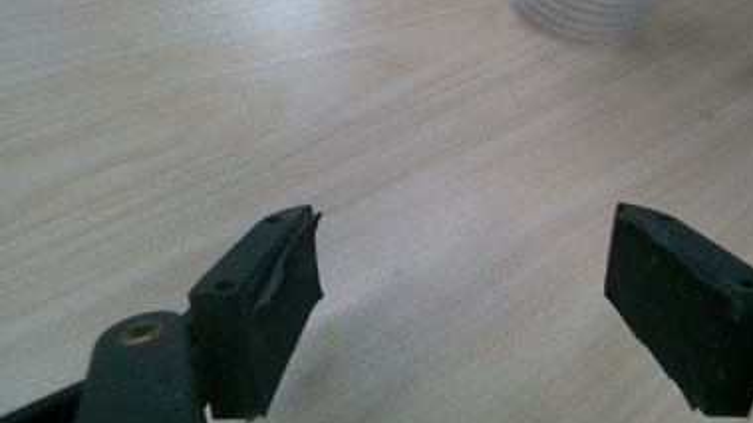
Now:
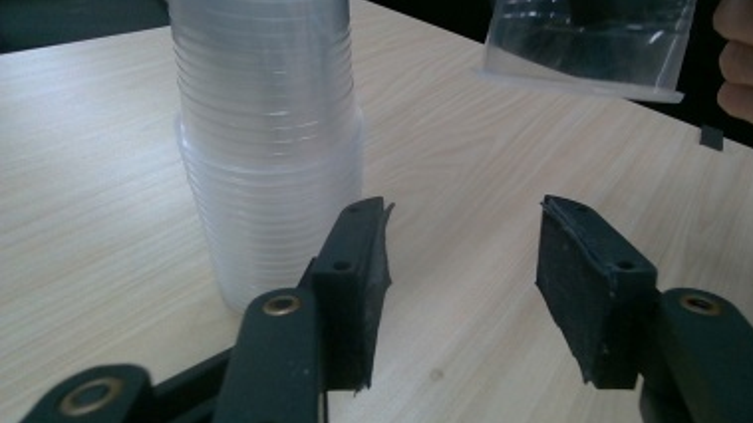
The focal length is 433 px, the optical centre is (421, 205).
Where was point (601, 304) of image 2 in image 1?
on the gripper
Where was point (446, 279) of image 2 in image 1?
[709, 51]
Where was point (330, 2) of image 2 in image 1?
out of view
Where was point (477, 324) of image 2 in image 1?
[740, 93]
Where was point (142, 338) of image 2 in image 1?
[450, 18]
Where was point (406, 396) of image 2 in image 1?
[677, 122]
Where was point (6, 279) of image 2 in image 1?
out of view
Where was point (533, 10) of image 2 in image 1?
out of view
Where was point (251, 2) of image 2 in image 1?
out of view
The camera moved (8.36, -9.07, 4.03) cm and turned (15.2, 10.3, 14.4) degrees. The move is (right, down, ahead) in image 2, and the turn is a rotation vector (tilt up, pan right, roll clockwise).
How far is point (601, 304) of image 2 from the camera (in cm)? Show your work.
Match in image 1: it moves with the camera, so can't triangulate
Estimated depth ~ 7.4 cm
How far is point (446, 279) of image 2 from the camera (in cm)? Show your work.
Match in image 1: (709, 51)
Lens distortion: small
With the camera's turn undone = (709, 51) rotated by (-15.2, -10.3, -14.4) degrees = (568, 131)
Disparity in y = 131 - 279 = -148 px
Pixels from centre = 131 - 205 = -74 px
Depth = (focal length * move down - pixels from centre * move ahead) / disparity = (433 * (-9.07) - (-74) * 4.03) / (-148) = (-3927.31 - (-298.22)) / (-148) = -3629.09 / (-148) = 24.5 cm
